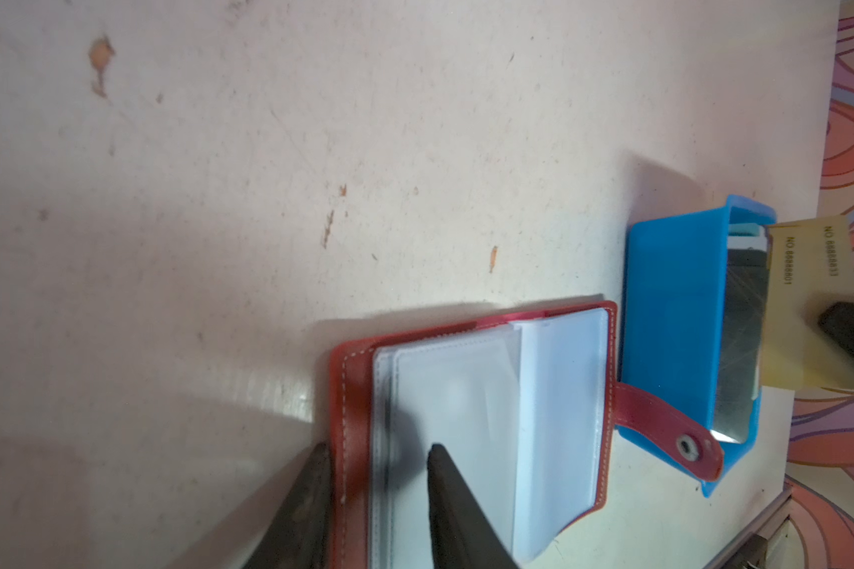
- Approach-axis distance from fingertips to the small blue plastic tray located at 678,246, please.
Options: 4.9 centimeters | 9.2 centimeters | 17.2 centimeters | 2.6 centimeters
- 9.2 centimeters
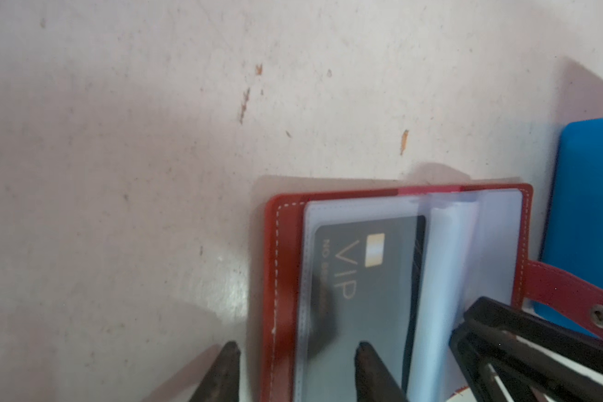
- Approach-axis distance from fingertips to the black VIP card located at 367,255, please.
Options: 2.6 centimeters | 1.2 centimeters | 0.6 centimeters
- 2.6 centimeters
